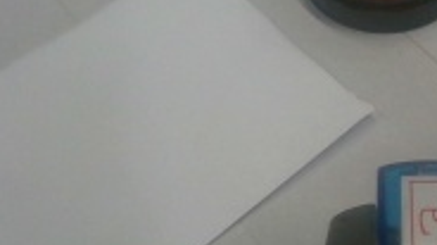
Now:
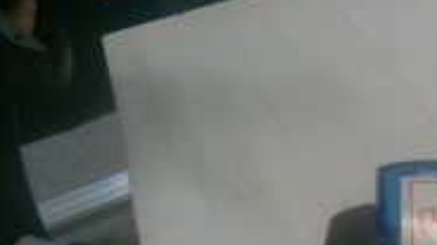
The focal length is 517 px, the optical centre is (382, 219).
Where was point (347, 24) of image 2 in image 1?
out of view
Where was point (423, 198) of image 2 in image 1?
moved
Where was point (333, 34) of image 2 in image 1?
out of view
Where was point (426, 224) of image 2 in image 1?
moved
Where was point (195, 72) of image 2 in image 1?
out of view
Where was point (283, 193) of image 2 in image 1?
out of view
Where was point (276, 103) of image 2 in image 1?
out of view
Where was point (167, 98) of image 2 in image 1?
out of view
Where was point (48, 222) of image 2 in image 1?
out of view
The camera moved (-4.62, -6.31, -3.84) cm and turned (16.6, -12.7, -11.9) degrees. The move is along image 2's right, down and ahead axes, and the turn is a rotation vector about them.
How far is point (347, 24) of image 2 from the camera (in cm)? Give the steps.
Same point in image 1: out of view, so can't triangulate
Depth ≈ 43.1 cm
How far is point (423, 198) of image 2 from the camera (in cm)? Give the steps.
Same point in image 1: it moved, so can't triangulate
Depth ≈ 9.6 cm
